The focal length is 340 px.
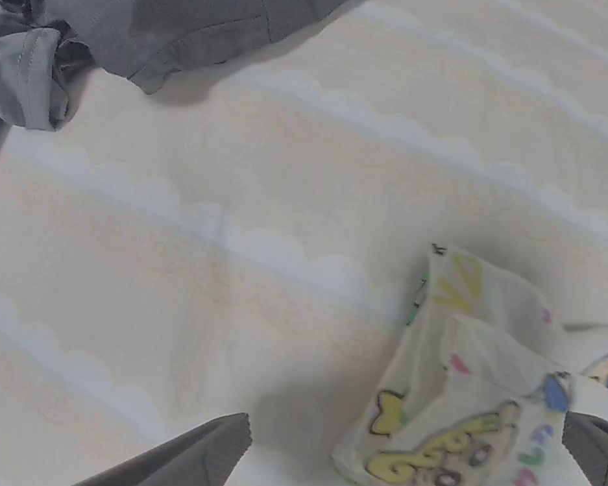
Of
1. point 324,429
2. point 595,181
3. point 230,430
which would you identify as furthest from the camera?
point 595,181

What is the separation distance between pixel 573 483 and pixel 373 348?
99mm

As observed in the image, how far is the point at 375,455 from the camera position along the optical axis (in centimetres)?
8.8

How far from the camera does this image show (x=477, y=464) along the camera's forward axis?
8.4cm

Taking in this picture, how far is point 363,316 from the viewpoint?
0.410 ft

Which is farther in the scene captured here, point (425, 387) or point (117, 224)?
point (117, 224)

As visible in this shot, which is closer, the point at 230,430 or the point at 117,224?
the point at 230,430

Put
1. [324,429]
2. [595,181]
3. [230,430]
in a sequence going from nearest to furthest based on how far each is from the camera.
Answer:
[230,430] < [324,429] < [595,181]

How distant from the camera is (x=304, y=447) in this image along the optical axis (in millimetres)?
113

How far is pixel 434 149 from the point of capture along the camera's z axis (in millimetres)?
144

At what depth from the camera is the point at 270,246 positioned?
0.14 m

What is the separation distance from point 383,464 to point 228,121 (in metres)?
0.15

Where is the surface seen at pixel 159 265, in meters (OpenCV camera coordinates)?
(-0.059, 0.009, 0.137)

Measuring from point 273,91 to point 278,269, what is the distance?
8.6 cm

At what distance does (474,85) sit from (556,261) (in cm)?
10.3

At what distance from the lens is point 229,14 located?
0.14 meters

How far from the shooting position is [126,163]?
0.15 meters

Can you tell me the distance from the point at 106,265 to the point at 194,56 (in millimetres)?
95

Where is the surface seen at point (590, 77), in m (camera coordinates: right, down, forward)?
(0.181, -0.117, 0.157)

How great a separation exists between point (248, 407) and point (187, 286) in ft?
0.17

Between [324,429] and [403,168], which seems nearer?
[324,429]

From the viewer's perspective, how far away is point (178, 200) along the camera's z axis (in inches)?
5.69

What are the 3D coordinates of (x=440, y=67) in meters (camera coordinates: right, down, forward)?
(0.068, -0.096, 0.159)
